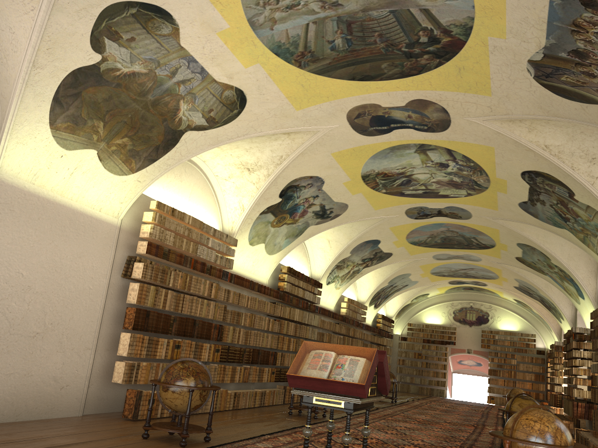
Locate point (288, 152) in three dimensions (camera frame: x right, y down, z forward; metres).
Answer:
(-0.27, -2.19, 13.84)

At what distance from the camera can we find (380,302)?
32.1m

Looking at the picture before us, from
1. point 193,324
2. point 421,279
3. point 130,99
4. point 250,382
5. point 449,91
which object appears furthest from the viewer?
point 421,279

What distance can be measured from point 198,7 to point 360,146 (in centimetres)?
650

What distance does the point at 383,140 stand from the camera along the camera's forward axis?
13.7m

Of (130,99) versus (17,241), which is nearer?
(17,241)

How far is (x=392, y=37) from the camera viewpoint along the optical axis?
30.6 feet

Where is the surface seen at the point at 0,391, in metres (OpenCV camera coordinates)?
(-5.13, 2.71, 8.91)

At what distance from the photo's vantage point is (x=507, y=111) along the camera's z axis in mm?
10669

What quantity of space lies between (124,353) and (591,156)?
36.1 ft

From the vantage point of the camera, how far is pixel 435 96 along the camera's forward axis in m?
11.1

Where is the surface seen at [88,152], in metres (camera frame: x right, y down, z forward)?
(-4.11, -1.60, 10.10)

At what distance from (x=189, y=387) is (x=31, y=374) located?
10.1 feet

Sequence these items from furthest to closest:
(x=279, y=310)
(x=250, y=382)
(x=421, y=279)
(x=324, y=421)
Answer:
1. (x=421, y=279)
2. (x=279, y=310)
3. (x=250, y=382)
4. (x=324, y=421)

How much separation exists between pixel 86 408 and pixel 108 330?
1.64 m

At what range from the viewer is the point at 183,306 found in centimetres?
1289

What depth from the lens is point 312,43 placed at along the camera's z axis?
9.72m

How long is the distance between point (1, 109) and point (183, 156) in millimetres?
3997

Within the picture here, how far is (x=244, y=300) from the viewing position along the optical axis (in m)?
15.9

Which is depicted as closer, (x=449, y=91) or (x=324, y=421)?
(x=449, y=91)

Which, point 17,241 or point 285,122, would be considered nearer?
point 17,241

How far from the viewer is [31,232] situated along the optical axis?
30.9 feet

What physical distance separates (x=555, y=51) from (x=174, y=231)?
28.8 ft
